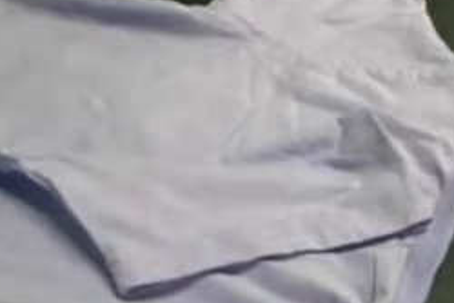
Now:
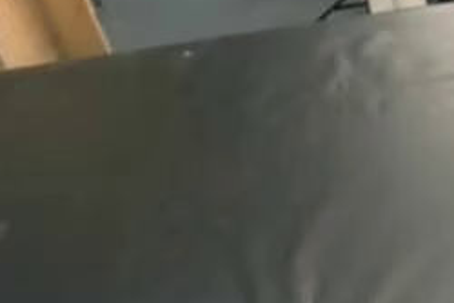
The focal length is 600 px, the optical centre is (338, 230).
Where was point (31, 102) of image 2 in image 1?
out of view
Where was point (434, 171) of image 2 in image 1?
out of view
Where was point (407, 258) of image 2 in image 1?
out of view
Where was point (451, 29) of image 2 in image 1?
out of view
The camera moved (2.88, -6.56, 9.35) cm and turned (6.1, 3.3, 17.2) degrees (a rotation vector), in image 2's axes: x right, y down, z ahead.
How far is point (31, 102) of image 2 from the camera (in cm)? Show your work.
Same point in image 1: out of view, so can't triangulate
Estimated depth ≈ 49.1 cm
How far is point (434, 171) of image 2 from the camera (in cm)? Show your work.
Same point in image 1: out of view, so can't triangulate
Estimated depth ≈ 33.3 cm
